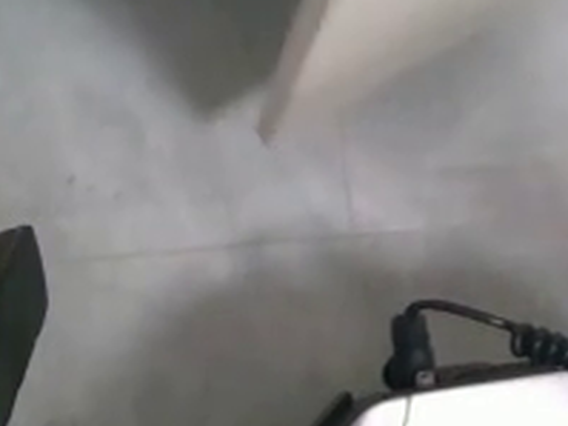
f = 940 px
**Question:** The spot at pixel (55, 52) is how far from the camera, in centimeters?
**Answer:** approximately 80.5 centimeters

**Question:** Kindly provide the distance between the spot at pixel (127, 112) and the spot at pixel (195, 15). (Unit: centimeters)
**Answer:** approximately 10.5 centimeters

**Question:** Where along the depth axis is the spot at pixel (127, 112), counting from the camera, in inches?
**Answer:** approximately 31.6 inches

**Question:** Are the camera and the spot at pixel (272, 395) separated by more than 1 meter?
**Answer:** no

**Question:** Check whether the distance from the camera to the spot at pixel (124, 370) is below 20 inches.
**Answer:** no

